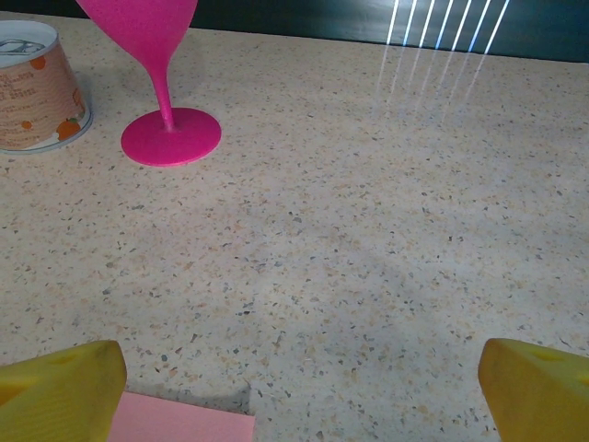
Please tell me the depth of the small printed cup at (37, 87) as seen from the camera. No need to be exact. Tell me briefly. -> It's 9 inches away.
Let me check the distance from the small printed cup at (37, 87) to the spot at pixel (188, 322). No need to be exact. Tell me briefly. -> Around 7 inches, point to point.
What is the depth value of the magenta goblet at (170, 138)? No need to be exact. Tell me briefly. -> Roughly 11 inches from the viewpoint.
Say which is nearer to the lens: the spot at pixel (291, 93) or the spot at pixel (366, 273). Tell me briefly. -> The spot at pixel (366, 273), I think.
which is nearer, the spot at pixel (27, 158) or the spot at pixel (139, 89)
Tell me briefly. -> The spot at pixel (27, 158) is closer to the camera.
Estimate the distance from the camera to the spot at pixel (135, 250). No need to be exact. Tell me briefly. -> The camera is 8 inches from the spot at pixel (135, 250).
